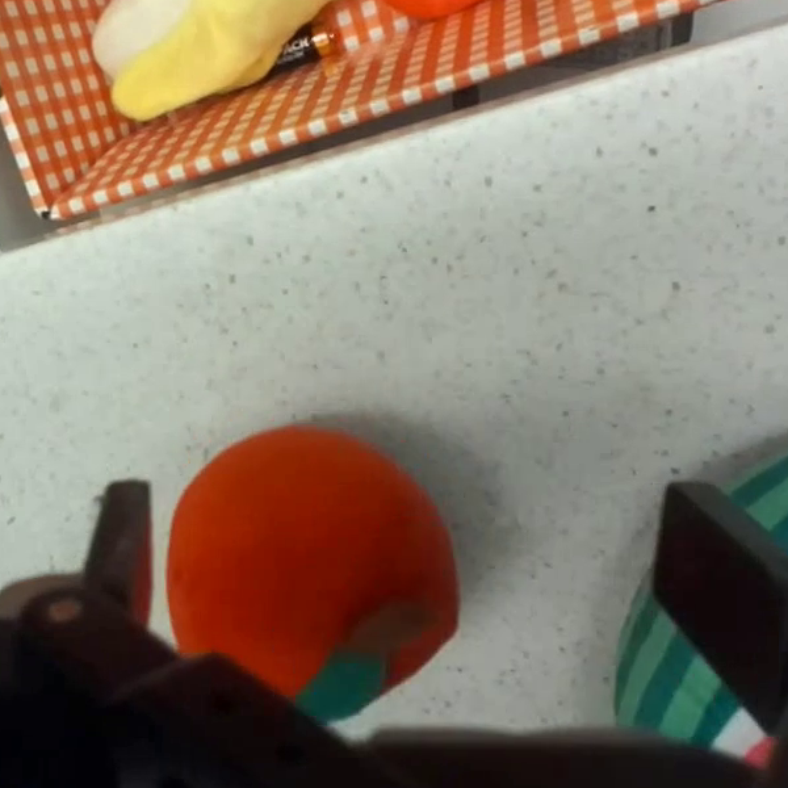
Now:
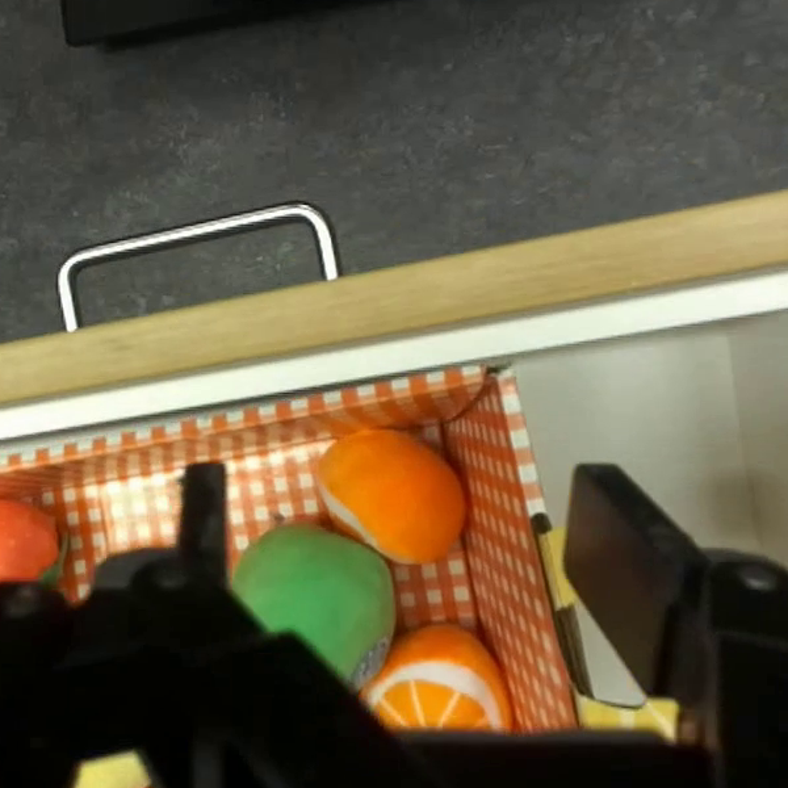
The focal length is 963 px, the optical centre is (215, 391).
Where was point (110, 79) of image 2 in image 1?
out of view
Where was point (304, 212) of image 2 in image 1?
out of view
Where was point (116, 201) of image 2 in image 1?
out of view
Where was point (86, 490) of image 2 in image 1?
out of view
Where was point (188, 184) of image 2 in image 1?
out of view
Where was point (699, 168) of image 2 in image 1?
out of view
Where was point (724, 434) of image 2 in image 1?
out of view
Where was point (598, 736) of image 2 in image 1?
on the gripper
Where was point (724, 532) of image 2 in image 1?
out of view
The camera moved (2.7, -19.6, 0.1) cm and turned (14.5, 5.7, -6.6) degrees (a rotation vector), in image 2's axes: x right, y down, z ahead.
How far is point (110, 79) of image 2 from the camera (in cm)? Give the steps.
In image 1: out of view, so can't triangulate
Depth ≈ 117.7 cm
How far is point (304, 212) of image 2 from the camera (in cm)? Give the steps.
In image 1: out of view, so can't triangulate
Depth ≈ 34.6 cm
